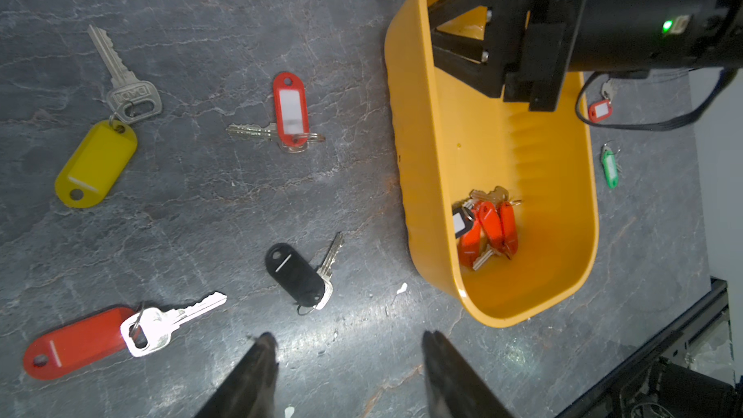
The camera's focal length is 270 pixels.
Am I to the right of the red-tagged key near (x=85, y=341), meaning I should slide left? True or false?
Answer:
True
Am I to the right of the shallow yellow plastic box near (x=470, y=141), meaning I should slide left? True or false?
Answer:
False
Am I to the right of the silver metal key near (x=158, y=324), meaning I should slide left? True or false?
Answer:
True
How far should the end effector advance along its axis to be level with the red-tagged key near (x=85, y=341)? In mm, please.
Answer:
Close to 33 millimeters.
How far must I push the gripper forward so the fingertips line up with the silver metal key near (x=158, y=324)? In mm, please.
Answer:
Close to 46 millimeters.
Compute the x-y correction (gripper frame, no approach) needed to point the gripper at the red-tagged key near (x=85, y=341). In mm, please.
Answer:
Move the gripper 141 millimeters to the left and 45 millimeters down.
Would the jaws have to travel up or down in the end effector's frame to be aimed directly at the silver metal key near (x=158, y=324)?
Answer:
It's down.
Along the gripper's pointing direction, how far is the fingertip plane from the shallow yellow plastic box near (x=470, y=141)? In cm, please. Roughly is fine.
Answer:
19 centimeters.
